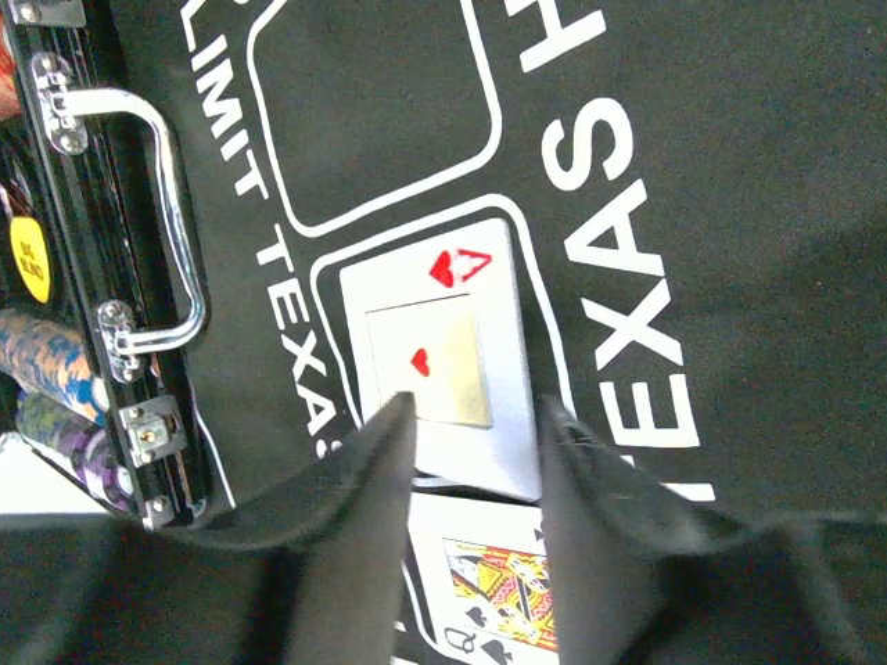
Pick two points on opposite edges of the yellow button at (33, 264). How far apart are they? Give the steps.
True size ≈ 5.0 cm
Edge pixels: (21, 217), (43, 303)
Apparent size = √((43 − 21)² + (303 − 217)²) = 89 px
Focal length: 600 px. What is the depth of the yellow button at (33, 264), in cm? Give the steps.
Distance from the camera = focal length × true size / apparent size = 600 × 5.0 / 89 = 33.7 cm
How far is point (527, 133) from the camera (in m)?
0.140
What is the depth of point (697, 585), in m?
0.045
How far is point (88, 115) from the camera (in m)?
0.229
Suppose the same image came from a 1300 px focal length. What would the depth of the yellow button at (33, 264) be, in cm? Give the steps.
Distance from the camera = focal length × true size / apparent size = 1300 × 5.0 / 89 = 73.0 cm
